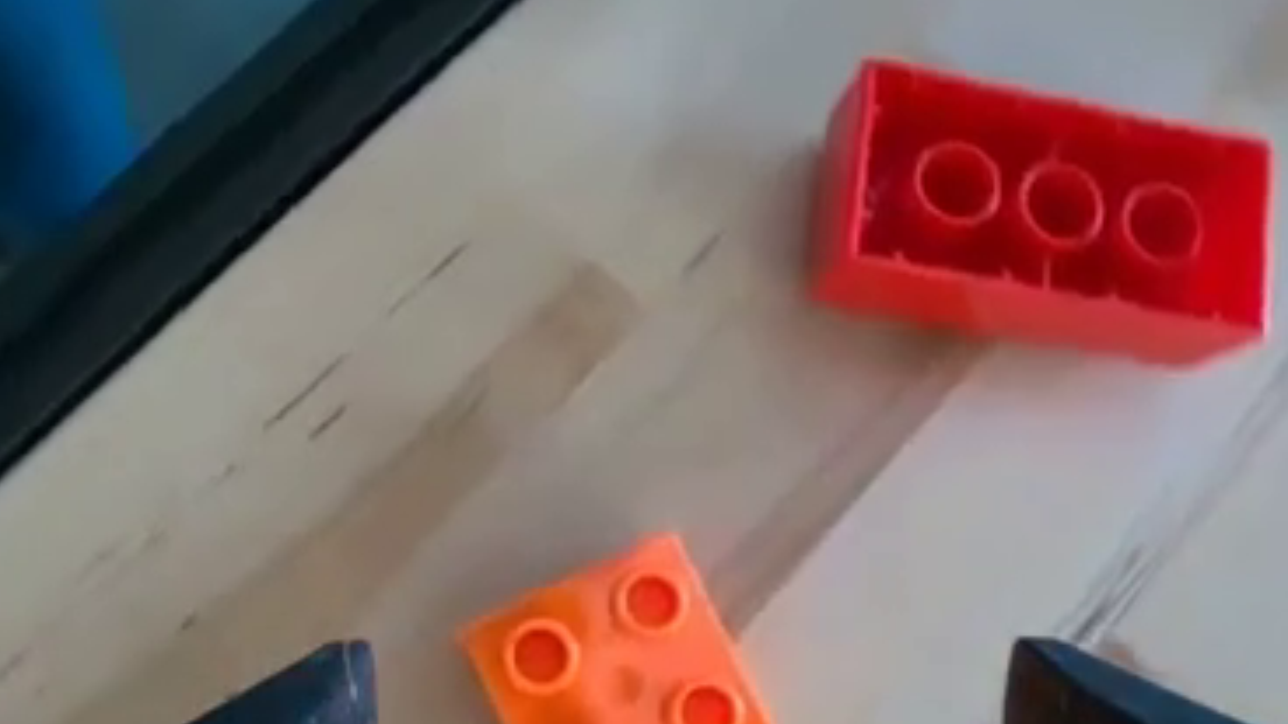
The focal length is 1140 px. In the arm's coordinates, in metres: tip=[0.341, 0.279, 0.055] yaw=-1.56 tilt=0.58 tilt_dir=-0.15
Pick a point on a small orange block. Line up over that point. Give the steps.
Small orange block: pixel (624, 697)
Spot straight below the gripper: (649, 698)
Offset right in the picture ≈ -0.004 m
Offset up in the picture ≈ 0.001 m
Picture right, in the arm's axes = (cos(yaw), sin(yaw)) = (cos(-1.56), sin(-1.56)) = (0.011, -1.000)
Picture up, in the arm's axes = (-sin(yaw), cos(yaw)) = (1.000, 0.011)
Move = offset right · picture right + offset up · picture up = -0.004 · (0.011, -1.000) + 0.001 · (1.000, 0.011) = (0.001, 0.004) m
Target = tip + move = (0.341, 0.279) + (0.001, 0.004) = (0.342, 0.283) m
Length of the move = √(0.001² + 0.004²) = 0.004 m
Lined up before moving (within 0.02 m)? 0.004 < 0.02, so yes
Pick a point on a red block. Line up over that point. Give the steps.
Red block: pixel (1037, 215)
Spot straight below the gripper: (649, 698)
Offset right in the picture ≈ 0.060 m
Offset up in the picture ≈ 0.072 m
Picture right, in the arm's axes = (cos(yaw), sin(yaw)) = (cos(-1.56), sin(-1.56)) = (0.011, -1.000)
Picture up, in the arm's axes = (-sin(yaw), cos(yaw)) = (1.000, 0.011)
Move = offset right · picture right + offset up · picture up = 0.060 · (0.011, -1.000) + 0.072 · (1.000, 0.011) = (0.073, -0.059) m
Target = tip + move = (0.341, 0.279) + (0.073, -0.059) = (0.414, 0.220) m
Length of the move = √(0.073² + (-0.059)²) = 0.094 m
Lined up before moving (within 0.02 m)? 0.094 ≥ 0.02, so no
